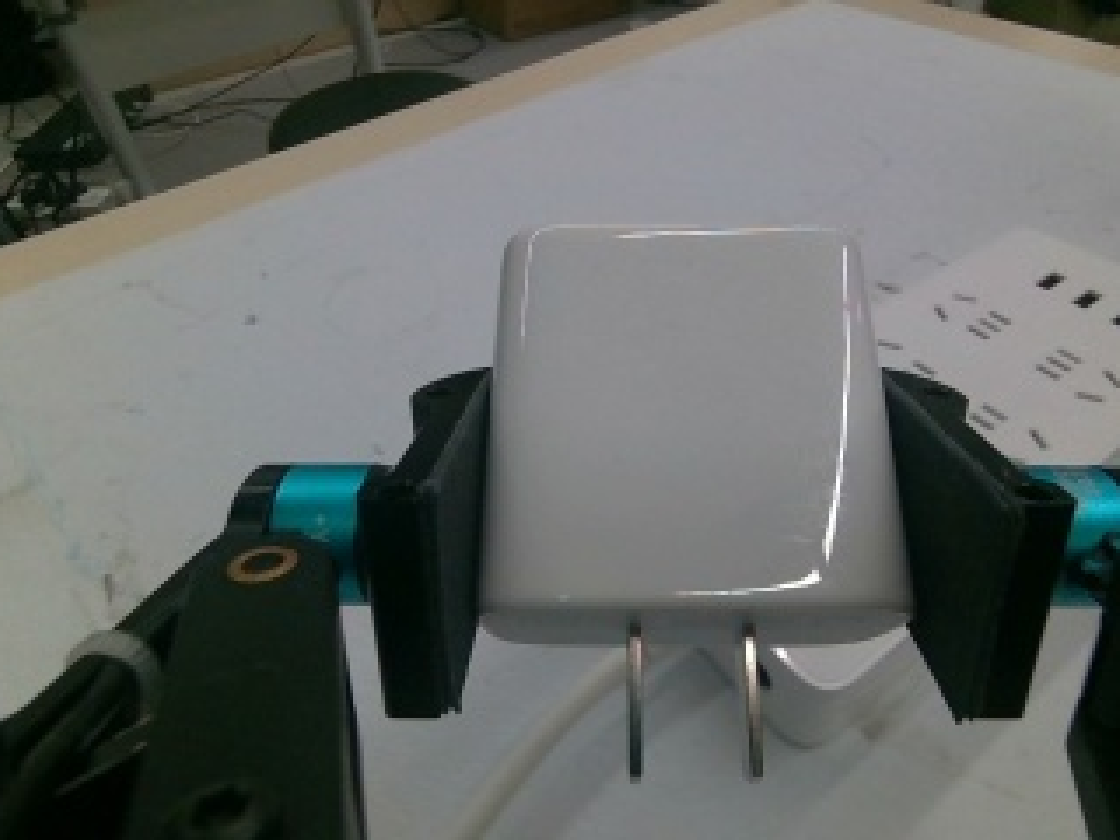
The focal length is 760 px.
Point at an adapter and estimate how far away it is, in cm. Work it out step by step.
Location: (691, 516)
Edge pixels: (488, 502), (897, 502)
Apparent size = 897 - 488 = 409 px
Real size ≈ 4.9 cm
Distance = focal length × real size / apparent size = 760 × 4.9 / 409 = 9.1 cm
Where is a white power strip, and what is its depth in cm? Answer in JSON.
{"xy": [1079, 351], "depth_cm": 24.8}
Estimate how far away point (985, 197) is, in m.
0.382
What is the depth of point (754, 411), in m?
0.094
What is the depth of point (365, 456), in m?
0.259
